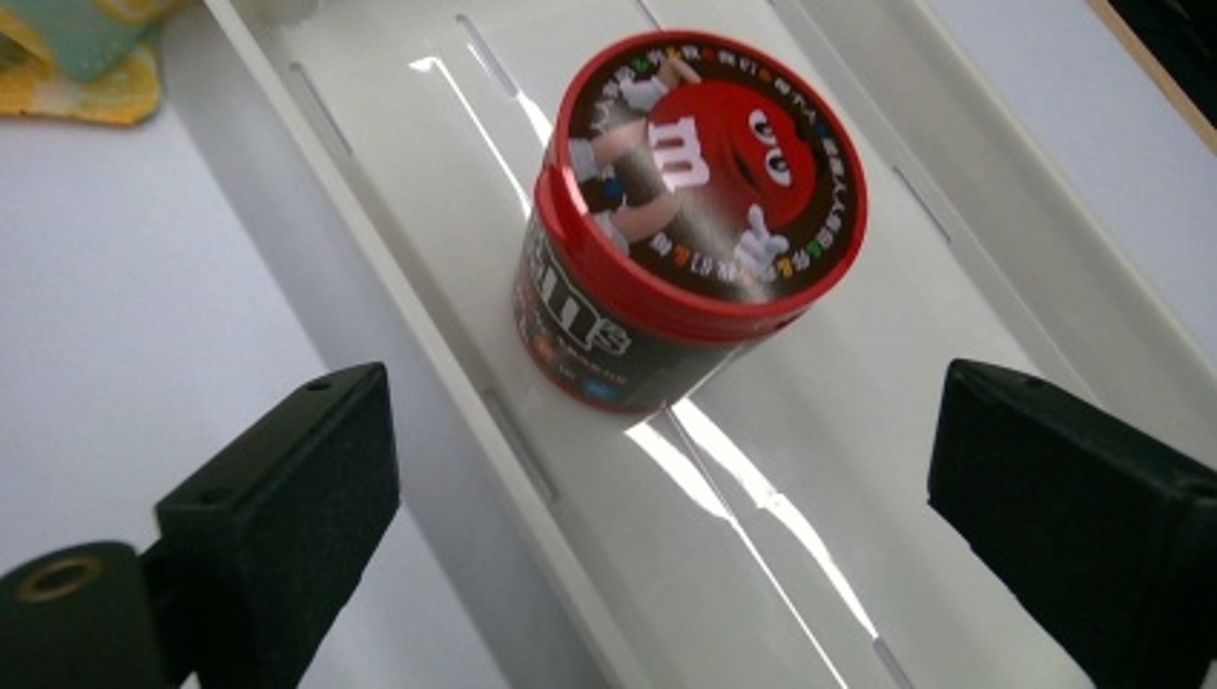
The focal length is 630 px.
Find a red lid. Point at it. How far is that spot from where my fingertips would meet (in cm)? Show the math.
Where the fingertips would meet: pixel (656, 380), depth: about 11.2 cm
Red lid: pixel (704, 185), depth: about 11.3 cm
Forward = object depth - fingertip depth = 11.3 - 11.2 = 0.1 cm
Right of the fingertips: about 0.9 cm
Down from the fingertips: about -3.5 cm
Straight-line distance = sqrt(forward^2 + right^2 + down^2) = sqrt(0.1^2 + 0.9^2 + (-3.5)^2) = 3.6 cm
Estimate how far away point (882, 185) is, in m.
0.23
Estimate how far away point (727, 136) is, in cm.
11.8
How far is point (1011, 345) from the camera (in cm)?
22.2
